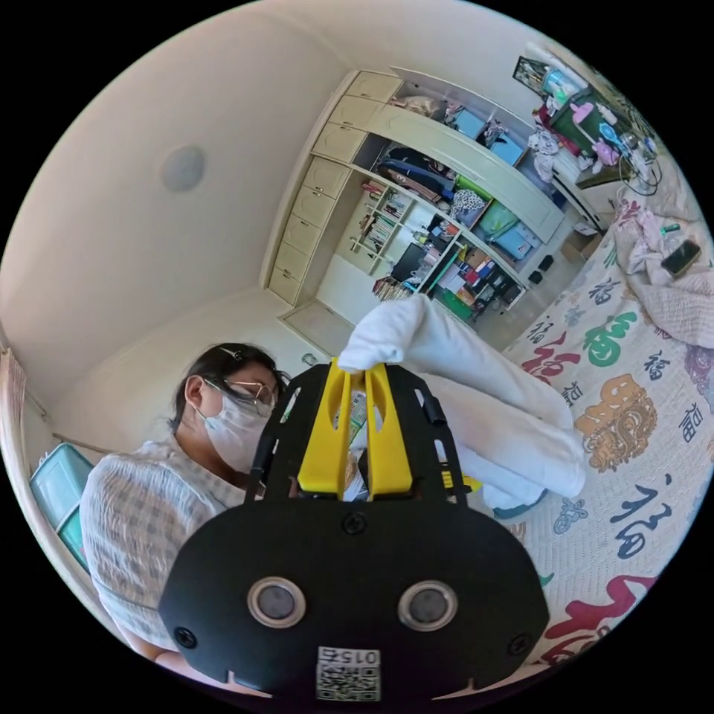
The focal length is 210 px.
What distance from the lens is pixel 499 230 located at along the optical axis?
1.618 meters

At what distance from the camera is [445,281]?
238.9 cm

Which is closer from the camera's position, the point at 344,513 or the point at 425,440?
the point at 344,513

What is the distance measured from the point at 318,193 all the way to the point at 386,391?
9.835 feet

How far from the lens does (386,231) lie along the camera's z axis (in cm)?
249.2

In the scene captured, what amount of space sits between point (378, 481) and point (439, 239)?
2674 millimetres

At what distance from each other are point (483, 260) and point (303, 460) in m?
2.498

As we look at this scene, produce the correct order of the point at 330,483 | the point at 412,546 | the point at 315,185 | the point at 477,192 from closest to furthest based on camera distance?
the point at 412,546
the point at 330,483
the point at 477,192
the point at 315,185

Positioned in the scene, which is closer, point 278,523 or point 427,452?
point 278,523

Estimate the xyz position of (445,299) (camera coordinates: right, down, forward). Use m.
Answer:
(1.121, -0.830, 2.469)

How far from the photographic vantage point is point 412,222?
2329 mm

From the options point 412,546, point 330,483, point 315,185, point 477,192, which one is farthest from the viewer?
point 315,185

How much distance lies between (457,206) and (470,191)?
8.86 inches

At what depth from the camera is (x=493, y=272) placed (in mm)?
1848

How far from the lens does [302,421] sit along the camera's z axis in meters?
0.079

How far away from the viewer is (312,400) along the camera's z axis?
0.088m

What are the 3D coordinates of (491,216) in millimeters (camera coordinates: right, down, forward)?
(1379, -1516, 1560)

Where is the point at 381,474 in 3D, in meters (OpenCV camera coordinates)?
(0.008, 0.035, 0.062)

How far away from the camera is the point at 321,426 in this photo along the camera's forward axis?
0.252 ft

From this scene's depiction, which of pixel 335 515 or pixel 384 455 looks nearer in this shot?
pixel 335 515

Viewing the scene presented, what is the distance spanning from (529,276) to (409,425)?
254.5cm

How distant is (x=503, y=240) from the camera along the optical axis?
1.705 m

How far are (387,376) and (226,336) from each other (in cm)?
303.6
